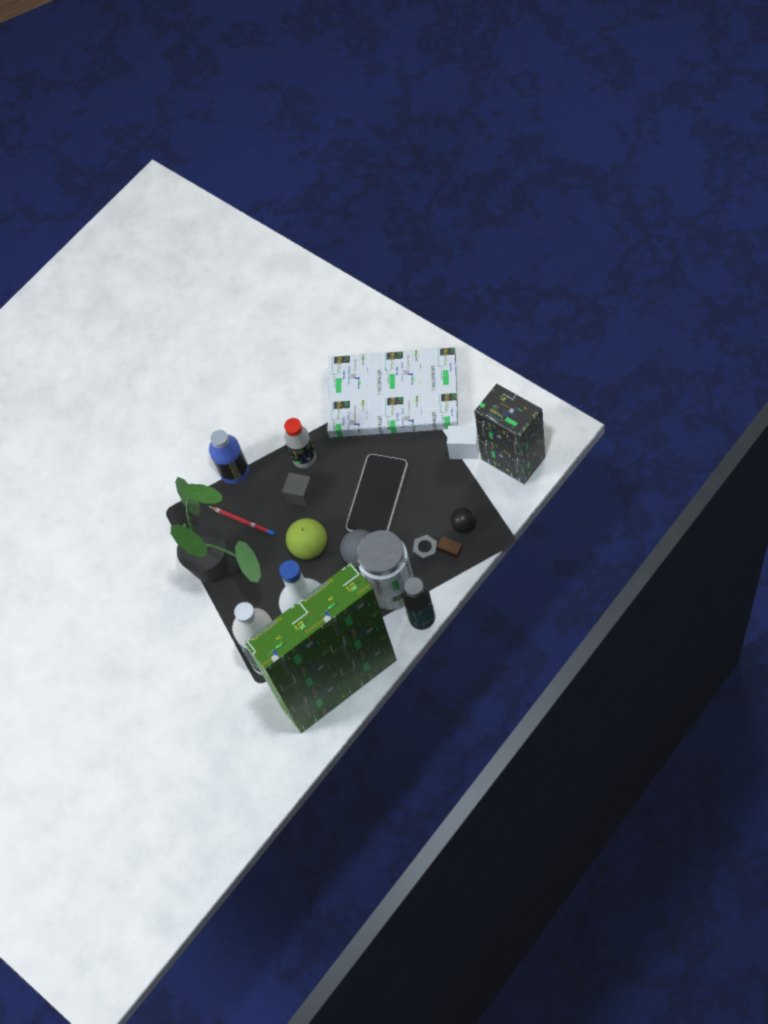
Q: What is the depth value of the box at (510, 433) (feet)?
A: 7.7
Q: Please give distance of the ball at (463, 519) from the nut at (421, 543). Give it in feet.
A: 0.3
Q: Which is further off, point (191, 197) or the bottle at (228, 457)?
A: point (191, 197)
